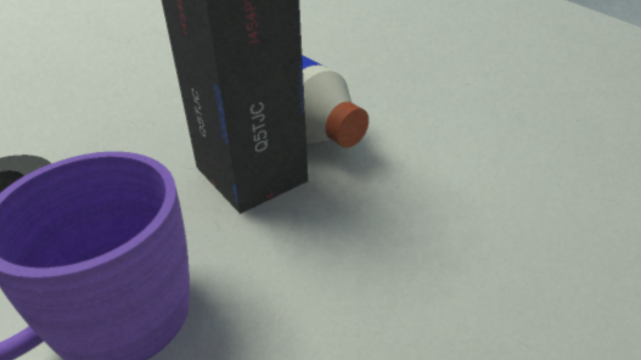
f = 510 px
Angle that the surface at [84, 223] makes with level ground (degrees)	85°
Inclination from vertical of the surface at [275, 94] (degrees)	0°
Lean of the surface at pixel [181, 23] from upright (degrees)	0°
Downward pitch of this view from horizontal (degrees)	39°
